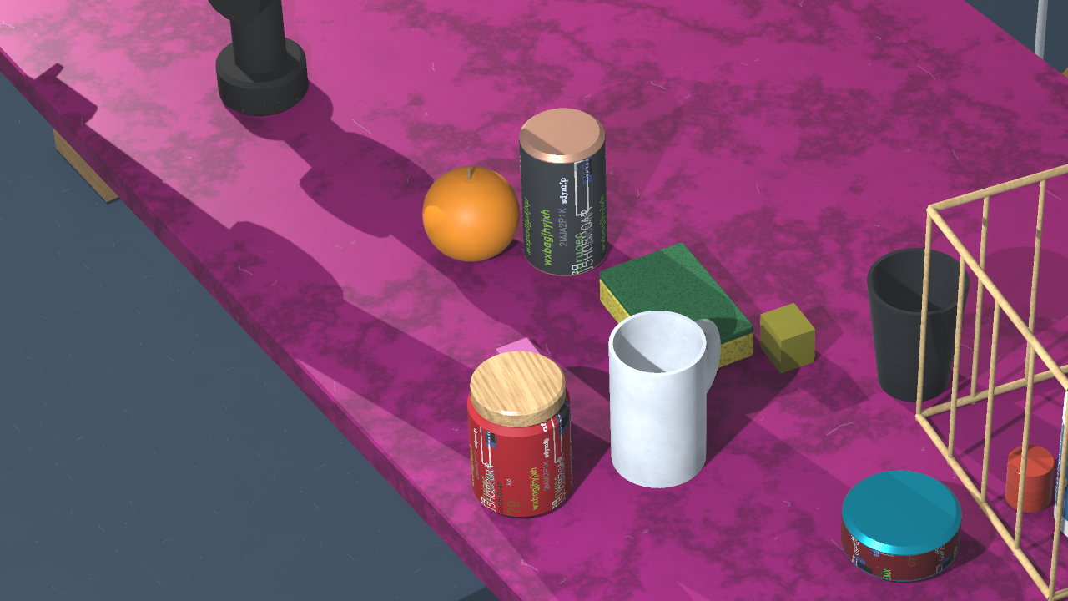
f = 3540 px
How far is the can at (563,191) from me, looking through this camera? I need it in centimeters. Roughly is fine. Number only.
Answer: 271
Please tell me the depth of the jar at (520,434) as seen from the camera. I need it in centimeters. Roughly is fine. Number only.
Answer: 251
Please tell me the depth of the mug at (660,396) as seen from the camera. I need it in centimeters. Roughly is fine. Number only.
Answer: 253
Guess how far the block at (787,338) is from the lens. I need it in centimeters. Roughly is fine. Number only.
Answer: 266
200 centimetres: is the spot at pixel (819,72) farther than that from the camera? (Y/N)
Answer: Y
